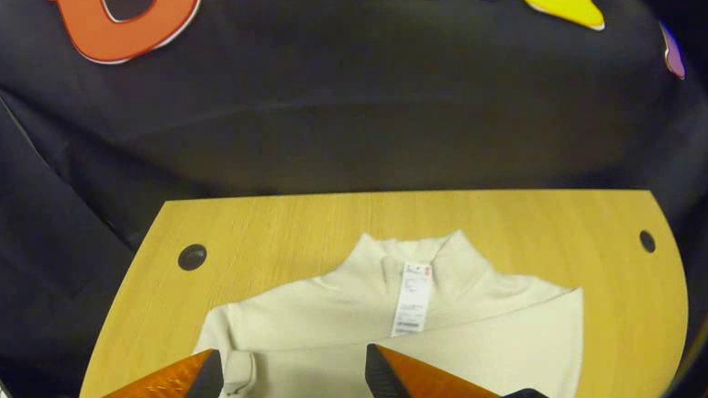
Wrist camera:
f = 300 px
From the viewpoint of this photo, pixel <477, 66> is 0.346 m away.
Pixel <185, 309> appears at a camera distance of 0.359 m.
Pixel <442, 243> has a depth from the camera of 0.426 m.
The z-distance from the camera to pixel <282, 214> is 0.505 m.
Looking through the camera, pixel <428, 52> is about 0.340 m away.
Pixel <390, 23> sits 0.313 m from the camera.
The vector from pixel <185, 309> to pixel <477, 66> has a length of 0.583 m.
